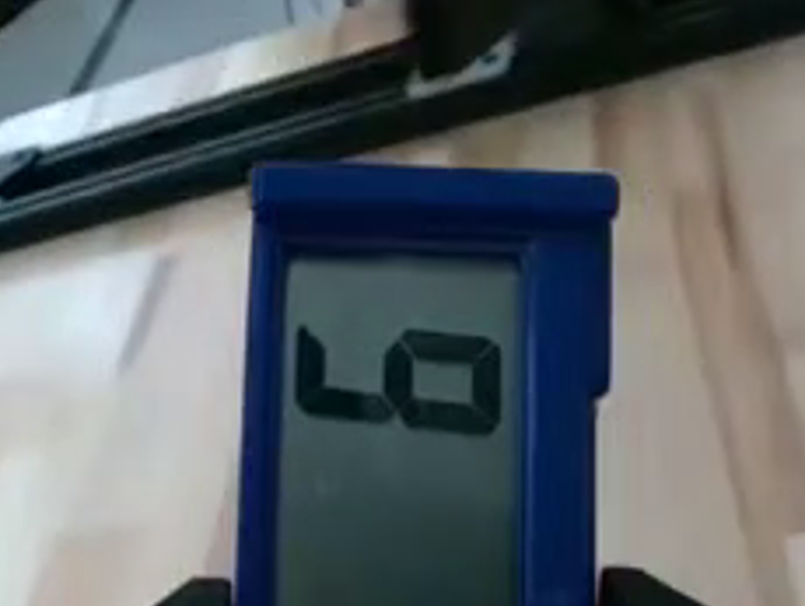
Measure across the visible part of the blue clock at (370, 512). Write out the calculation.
Real size: about 3.0 cm
Edge pixels: (241, 509), (594, 519)
Size in pixels = sqrt((594 - 241)^2 + (519 - 509)^2) = 353 px
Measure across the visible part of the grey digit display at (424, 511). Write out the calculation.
Real size: about 2.1 cm
Edge pixels: (279, 506), (520, 515)
Size in pixels = sqrt((520 - 279)^2 + (515 - 506)^2) = 241 px
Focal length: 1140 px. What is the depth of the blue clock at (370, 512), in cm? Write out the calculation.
Depth = focal length * real size / size in pixels = 1140 * 3.0 / 353 = 9.7 cm
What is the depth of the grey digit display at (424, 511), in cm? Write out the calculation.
Depth = focal length * real size / size in pixels = 1140 * 2.1 / 241 = 9.9 cm
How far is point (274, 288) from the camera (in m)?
0.10
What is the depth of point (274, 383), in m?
0.10
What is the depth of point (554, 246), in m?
0.10
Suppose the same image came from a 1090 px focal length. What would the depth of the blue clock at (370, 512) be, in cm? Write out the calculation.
Depth = focal length * real size / size in pixels = 1090 * 3.0 / 353 = 9.3 cm
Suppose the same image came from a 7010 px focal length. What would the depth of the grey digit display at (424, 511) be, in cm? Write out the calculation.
Depth = focal length * real size / size in pixels = 7010 * 2.1 / 241 = 61.1 cm
